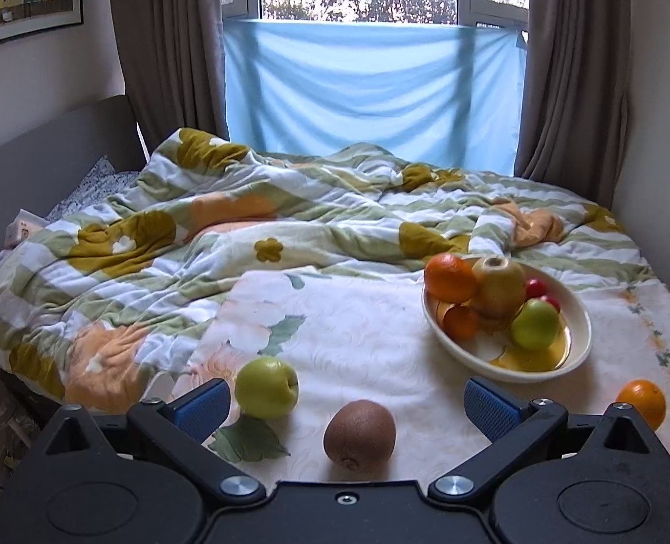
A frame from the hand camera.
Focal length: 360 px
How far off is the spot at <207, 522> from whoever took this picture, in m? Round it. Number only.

0.05

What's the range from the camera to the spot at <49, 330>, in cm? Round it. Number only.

65

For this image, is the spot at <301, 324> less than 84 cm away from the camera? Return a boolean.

true

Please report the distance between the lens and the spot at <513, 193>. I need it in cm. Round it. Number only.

112

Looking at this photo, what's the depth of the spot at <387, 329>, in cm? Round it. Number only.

38

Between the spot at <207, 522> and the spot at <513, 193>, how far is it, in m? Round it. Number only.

1.28

